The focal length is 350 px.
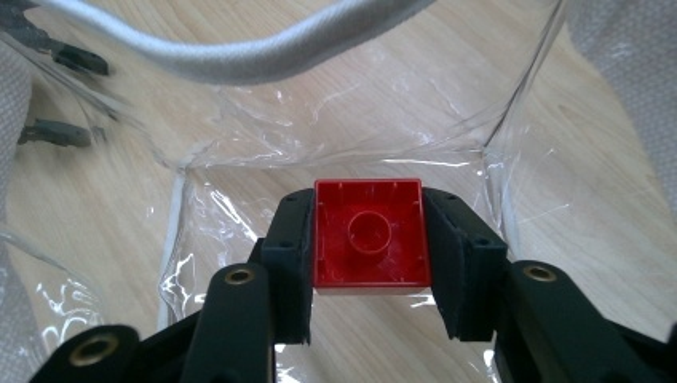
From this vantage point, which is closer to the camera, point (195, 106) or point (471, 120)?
point (471, 120)

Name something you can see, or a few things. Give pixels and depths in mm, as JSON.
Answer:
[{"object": "red brick", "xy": [368, 233], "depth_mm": 98}]

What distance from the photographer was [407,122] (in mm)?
271

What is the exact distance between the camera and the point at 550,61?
276mm

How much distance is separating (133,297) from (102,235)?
57 mm

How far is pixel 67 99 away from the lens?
0.313 metres

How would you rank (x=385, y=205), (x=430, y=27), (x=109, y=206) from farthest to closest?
(x=430, y=27)
(x=109, y=206)
(x=385, y=205)

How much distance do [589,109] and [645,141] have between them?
188 millimetres

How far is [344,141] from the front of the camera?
27.1 centimetres

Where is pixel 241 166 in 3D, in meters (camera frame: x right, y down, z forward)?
(-0.075, -0.019, 0.272)

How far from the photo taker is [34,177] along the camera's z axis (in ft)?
0.943

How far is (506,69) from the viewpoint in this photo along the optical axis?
0.278m

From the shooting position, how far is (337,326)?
0.748ft

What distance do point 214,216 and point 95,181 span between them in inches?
4.38

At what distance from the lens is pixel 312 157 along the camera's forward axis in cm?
27.0

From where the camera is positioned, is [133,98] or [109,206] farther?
[133,98]

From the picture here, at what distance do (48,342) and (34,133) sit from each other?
15.4cm

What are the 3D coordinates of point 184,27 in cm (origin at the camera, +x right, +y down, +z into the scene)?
(-14.4, -15.4, 32.5)
